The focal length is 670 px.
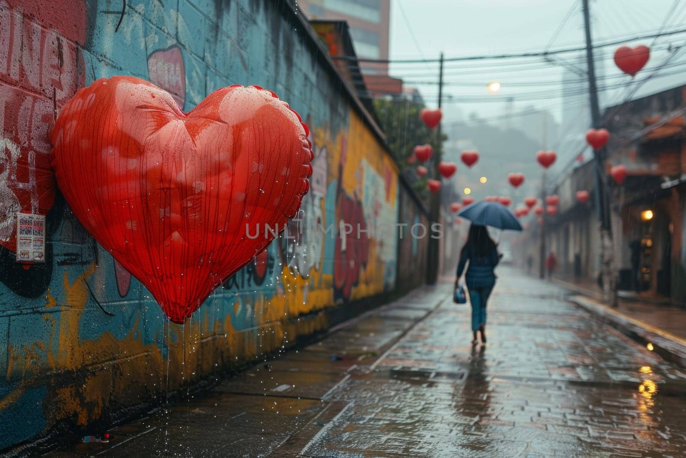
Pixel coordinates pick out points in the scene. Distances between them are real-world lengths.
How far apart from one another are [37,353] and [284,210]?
5.48ft

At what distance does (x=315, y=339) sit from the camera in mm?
9750

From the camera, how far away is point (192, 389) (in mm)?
5855

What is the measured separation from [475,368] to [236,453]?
13.5ft

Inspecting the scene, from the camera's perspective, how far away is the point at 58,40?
13.2ft

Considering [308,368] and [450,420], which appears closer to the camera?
[450,420]

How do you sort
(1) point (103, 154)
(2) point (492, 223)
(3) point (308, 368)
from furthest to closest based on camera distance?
(2) point (492, 223) > (3) point (308, 368) > (1) point (103, 154)

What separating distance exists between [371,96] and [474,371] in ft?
62.4

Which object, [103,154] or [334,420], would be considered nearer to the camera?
[103,154]

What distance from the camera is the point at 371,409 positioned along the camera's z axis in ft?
18.1

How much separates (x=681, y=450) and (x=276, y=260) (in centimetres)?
487

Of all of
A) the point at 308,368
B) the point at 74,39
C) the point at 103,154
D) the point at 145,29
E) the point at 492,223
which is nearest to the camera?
the point at 103,154

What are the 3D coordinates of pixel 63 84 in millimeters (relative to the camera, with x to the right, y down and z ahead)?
(-1687, -873, 4070)

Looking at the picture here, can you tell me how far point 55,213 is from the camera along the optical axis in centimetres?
401

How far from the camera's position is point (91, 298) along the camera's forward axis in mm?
4438

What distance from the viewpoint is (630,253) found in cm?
2836

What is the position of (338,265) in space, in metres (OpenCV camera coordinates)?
(-0.07, 0.64, 11.80)

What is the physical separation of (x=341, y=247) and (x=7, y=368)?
8.52 meters

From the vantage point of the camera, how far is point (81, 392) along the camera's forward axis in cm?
431

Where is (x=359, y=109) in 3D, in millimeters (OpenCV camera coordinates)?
(332, -2345, 13211)

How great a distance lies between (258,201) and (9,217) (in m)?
1.37

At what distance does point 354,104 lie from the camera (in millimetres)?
12773
